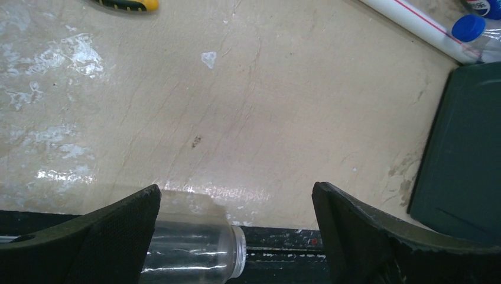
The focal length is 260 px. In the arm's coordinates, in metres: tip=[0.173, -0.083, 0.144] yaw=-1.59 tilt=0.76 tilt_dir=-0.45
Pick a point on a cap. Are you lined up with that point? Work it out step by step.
Cap: at (468, 28)
Going straight down, the gripper lands at: (197, 146)
Gap right in the picture ≈ 0.341 m
Gap up in the picture ≈ 0.146 m
Picture right, in the arm's axes = (cos(yaw), sin(yaw)) = (cos(-1.59), sin(-1.59)) = (-0.019, -1.000)
Picture up, in the arm's axes = (-sin(yaw), cos(yaw)) = (1.000, -0.019)
Move = gap right * picture right + gap up * picture up = 0.341 * (-0.019, -1.000) + 0.146 * (1.000, -0.019) = (0.140, -0.344) m
Goal = tip + move = (0.173, -0.083) + (0.140, -0.344) = (0.313, -0.427) m
Length of the move = sqrt(0.140^2 + (-0.344)^2) = 0.371 m
Lined up (within 0.02 m)? 0.371 >= 0.02, so no
